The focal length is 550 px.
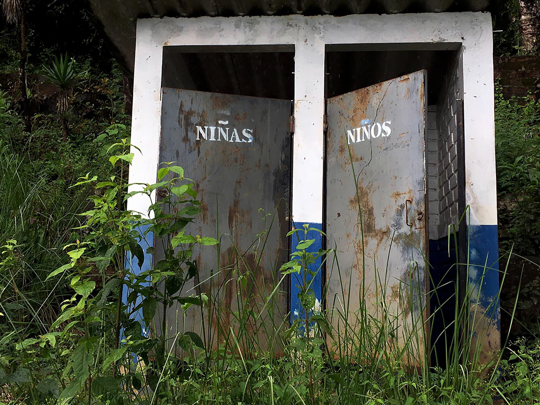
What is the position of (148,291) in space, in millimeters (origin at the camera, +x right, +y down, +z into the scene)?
(-457, 333, 2092)

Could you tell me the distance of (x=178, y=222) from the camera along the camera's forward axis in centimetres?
217

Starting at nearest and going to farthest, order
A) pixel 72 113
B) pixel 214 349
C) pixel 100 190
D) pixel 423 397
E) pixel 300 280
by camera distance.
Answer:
pixel 423 397
pixel 214 349
pixel 300 280
pixel 100 190
pixel 72 113

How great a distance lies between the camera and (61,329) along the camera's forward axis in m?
4.26

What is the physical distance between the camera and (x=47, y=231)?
5.39m

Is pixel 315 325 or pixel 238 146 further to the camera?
pixel 238 146

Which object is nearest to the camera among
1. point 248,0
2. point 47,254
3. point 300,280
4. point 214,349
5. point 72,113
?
point 214,349

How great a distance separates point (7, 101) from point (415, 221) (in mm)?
7030

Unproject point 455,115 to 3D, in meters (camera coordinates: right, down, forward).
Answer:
(1.37, -0.64, 4.05)

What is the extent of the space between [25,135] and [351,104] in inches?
213

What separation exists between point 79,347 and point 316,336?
3.03 feet

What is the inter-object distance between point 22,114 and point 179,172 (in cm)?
805

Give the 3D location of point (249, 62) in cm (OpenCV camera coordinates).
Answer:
(-19, -133, 515)

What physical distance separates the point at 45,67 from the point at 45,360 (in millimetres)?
7771

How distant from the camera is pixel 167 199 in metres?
2.12

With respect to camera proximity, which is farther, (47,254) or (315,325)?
(47,254)

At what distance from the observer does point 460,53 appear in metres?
3.94

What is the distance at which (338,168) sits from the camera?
416 cm

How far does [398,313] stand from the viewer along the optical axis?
10.1ft

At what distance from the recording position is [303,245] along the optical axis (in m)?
2.34

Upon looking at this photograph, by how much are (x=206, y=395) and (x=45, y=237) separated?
3.66m

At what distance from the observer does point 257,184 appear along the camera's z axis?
14.9 ft

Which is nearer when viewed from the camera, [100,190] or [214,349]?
[214,349]
